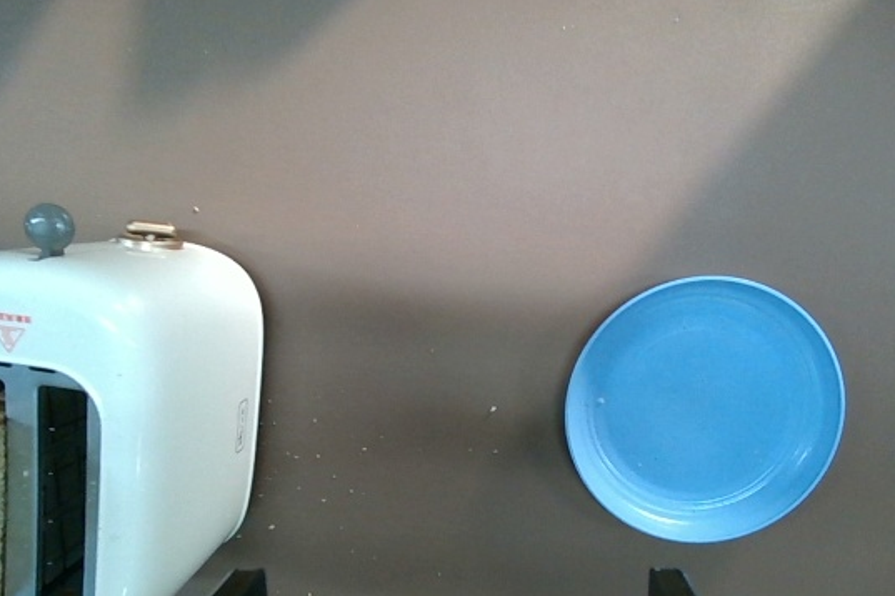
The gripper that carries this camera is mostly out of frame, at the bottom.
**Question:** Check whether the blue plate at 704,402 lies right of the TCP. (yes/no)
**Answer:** yes

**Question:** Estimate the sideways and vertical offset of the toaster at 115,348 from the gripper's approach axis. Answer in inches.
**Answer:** left 7.0in, then up 1.7in

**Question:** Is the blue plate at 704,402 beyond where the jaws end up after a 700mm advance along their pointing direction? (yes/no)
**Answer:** no

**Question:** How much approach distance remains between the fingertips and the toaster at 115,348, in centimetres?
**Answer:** ~15.3cm

